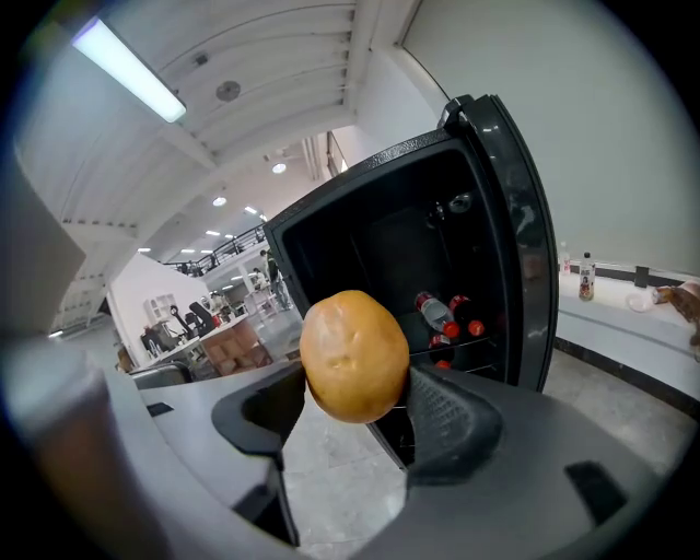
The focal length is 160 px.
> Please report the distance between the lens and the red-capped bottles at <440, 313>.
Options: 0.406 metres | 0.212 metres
0.406 metres
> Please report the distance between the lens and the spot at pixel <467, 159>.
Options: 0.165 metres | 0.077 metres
0.165 metres
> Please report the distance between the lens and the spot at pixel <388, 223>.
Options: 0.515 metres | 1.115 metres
0.515 metres
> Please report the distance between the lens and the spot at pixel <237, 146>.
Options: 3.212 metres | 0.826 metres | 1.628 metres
1.628 metres
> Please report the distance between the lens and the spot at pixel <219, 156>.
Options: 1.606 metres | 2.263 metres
1.606 metres
